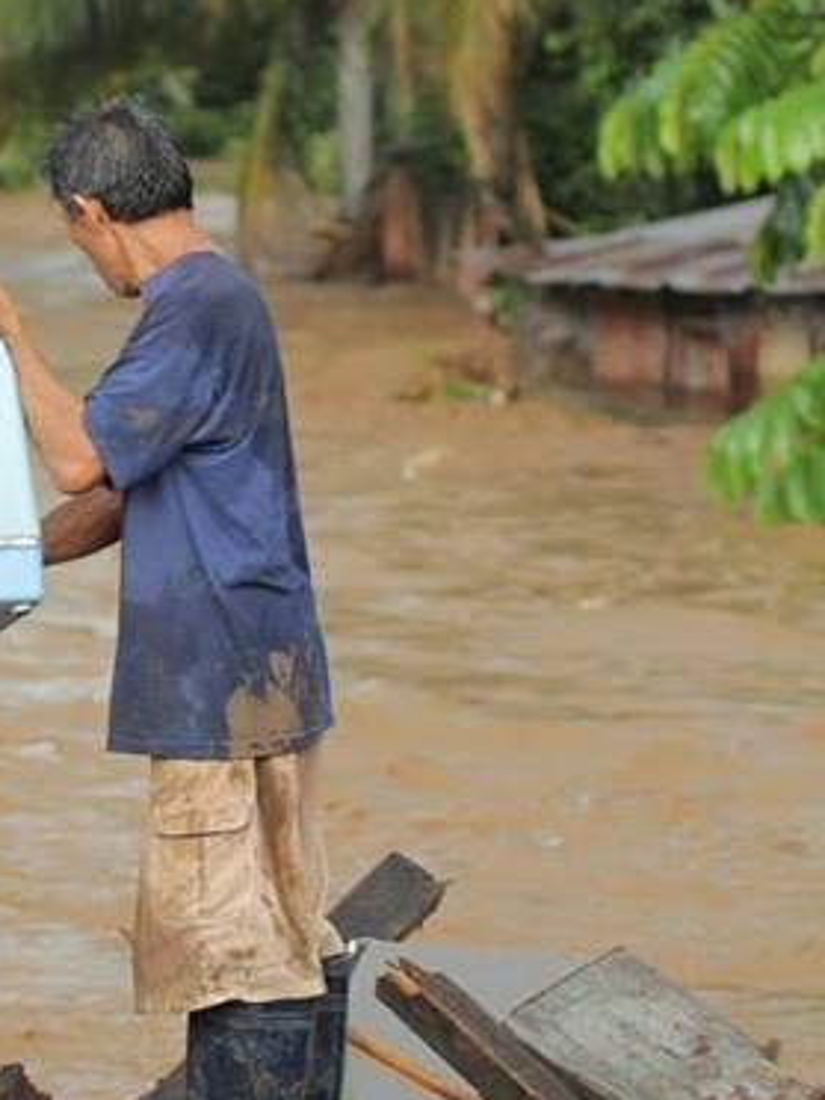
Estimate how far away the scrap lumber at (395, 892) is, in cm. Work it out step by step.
Opposite edges: (345, 942), (423, 866)
True size ≈ 19.6 cm
Size in pixels = √((423 - 345)² + (942 - 866)²) = 109 px
Focal length ≈ 6260 px
Depth = focal length × true size / size in pixels = 6260 × 19.6 / 109 = 1125.7 cm
